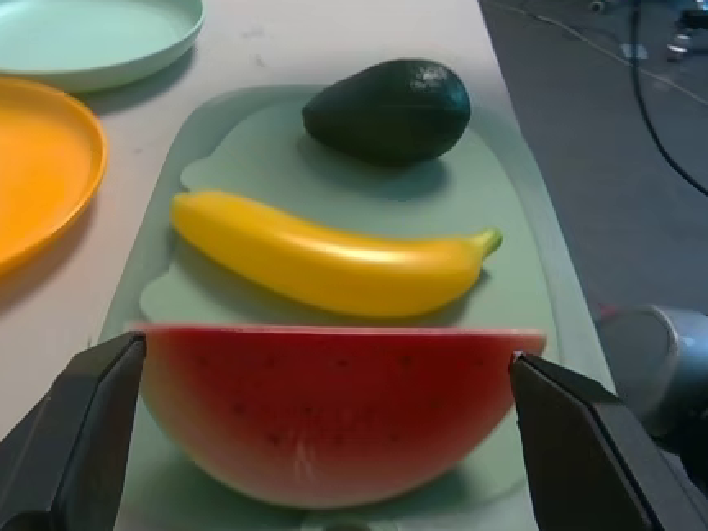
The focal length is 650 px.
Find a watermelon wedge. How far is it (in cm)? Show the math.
Position in the image: (315, 418)
Opposite edges: (153, 414), (499, 420)
Size in pixels = sqrt((499 - 153)^2 + (420 - 414)^2) = 346 px
True size ≈ 11.1 cm
Depth = focal length * true size / size in pixels = 650 * 11.1 / 346 = 20.9 cm
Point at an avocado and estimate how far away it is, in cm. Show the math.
Position in the image: (399, 112)
Opposite edges: (314, 136), (465, 94)
Size in pixels = sqrt((465 - 314)^2 + (136 - 94)^2) = 157 px
True size ≈ 9.0 cm
Depth = focal length * true size / size in pixels = 650 * 9.0 / 157 = 37.3 cm
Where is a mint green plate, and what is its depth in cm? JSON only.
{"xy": [68, 27], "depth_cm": 50.1}
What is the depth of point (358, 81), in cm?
37.2
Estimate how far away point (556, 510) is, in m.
0.105
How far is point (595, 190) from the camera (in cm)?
177.3
